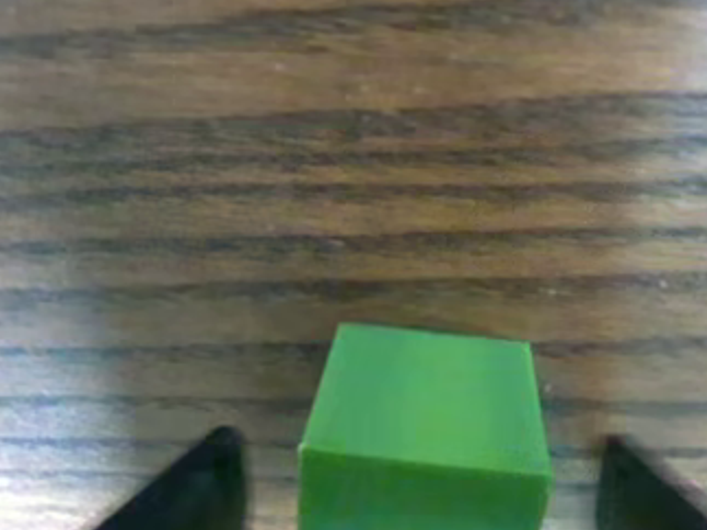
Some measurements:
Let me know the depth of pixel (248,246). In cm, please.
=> About 9 cm.
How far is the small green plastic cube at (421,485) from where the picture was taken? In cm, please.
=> About 8 cm.
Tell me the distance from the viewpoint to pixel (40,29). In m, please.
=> About 0.09 m.
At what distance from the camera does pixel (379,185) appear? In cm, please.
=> About 9 cm.
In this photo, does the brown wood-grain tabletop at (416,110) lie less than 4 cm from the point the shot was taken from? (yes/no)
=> No.
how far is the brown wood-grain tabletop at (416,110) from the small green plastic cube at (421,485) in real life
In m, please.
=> About 0.04 m.
